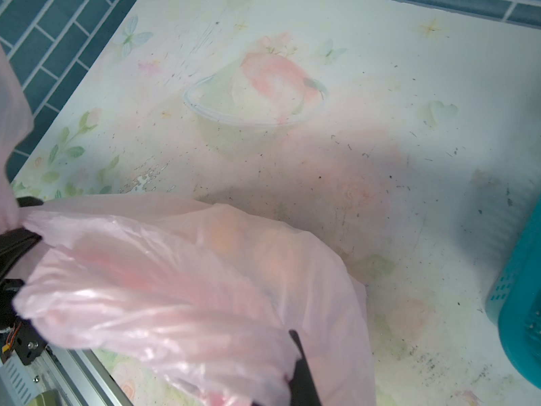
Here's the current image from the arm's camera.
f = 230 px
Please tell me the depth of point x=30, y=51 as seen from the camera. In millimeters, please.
About 529 millimeters
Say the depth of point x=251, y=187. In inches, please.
About 14.1 inches
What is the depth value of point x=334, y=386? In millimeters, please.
About 116 millimeters
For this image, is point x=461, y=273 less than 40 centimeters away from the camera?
Yes
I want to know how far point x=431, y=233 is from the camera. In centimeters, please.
About 27.0 centimeters
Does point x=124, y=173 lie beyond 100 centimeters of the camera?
No
